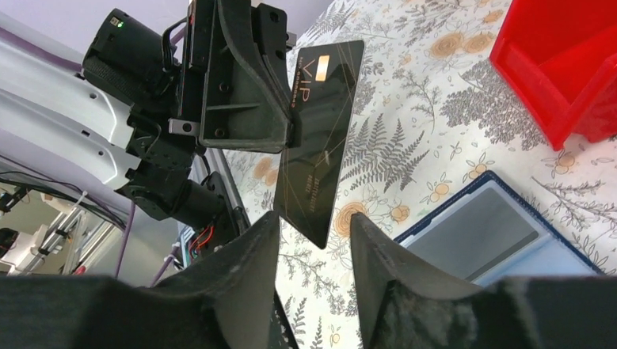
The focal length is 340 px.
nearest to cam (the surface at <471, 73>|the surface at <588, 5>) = the surface at <588, 5>
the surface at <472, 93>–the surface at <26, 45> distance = 40.9 cm
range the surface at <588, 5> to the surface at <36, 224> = 161.1 cm
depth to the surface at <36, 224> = 126.5 cm
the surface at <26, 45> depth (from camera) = 29.6 cm
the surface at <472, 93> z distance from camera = 33.9 cm
